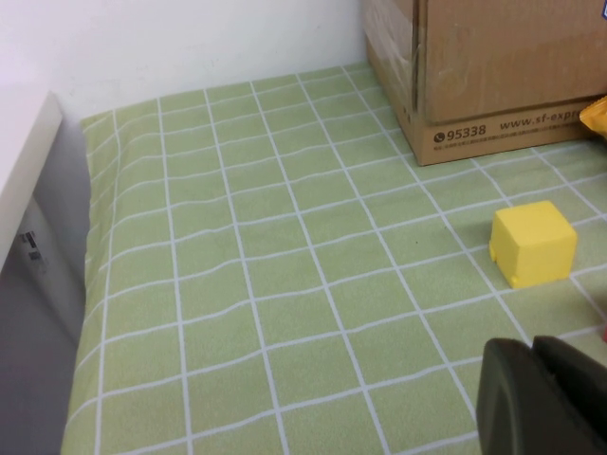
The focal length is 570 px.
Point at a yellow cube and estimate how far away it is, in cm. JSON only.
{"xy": [533, 241], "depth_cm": 34.5}
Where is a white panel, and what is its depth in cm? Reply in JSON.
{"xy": [25, 181], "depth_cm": 52.4}
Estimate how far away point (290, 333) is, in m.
0.36
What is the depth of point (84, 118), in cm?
65.4
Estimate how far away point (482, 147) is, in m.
0.47
